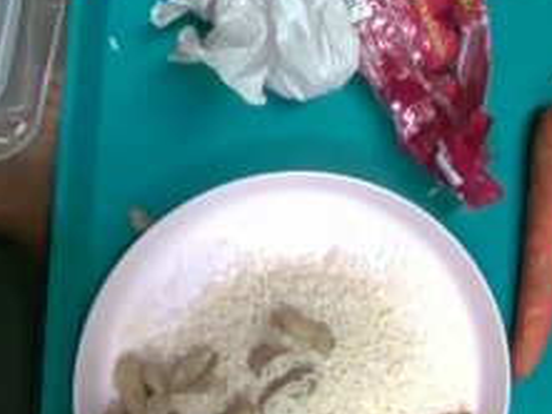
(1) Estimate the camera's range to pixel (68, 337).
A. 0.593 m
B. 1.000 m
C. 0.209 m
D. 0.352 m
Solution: D.
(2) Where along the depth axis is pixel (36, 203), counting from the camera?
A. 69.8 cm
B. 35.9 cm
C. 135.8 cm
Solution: B.
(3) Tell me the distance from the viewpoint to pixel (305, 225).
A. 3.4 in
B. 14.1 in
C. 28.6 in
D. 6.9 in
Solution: B.
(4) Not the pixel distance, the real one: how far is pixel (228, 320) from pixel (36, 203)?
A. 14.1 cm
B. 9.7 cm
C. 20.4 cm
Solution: B.
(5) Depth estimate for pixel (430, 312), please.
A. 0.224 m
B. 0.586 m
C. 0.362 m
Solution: C.
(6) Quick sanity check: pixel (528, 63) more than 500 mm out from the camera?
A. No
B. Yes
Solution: A.
